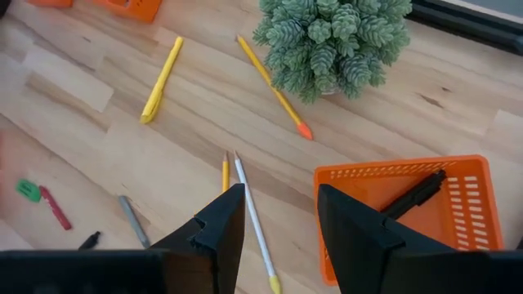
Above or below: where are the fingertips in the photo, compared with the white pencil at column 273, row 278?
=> The fingertips appear above the white pencil at column 273, row 278 in the photo.
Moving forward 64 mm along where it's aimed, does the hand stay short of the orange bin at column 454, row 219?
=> yes
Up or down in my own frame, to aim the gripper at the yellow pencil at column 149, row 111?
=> In the gripper frame, the vertical direction toward the yellow pencil at column 149, row 111 is down.
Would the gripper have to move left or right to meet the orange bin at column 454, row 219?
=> My answer: right.
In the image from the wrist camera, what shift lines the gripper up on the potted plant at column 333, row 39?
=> The offset is 50 mm to the right and 63 mm up.
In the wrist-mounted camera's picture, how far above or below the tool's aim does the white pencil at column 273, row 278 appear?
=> You need 197 mm down.
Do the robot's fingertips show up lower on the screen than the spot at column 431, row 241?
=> No.
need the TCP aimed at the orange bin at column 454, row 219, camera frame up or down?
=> Down.
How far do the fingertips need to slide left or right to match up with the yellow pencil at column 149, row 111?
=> Should be 167 mm to the left.
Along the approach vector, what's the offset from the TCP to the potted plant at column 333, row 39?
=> The potted plant at column 333, row 39 is 142 mm ahead.
